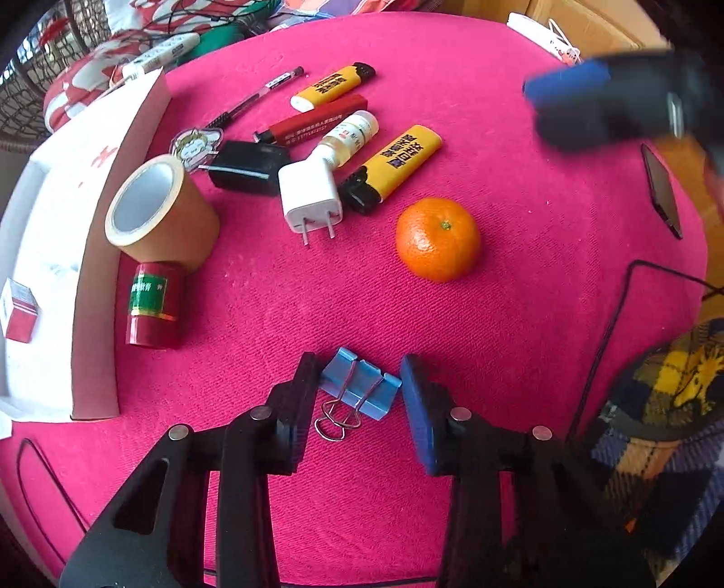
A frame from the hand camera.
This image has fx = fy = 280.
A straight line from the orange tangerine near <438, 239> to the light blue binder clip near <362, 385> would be 7.1 centimetres long.
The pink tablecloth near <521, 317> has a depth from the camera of 13.4 centimetres.
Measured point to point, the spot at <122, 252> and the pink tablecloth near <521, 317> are 24.9 centimetres apart.
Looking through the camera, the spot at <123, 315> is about 12.3 centimetres away.
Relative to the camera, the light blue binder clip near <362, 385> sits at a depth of 11.6 centimetres.
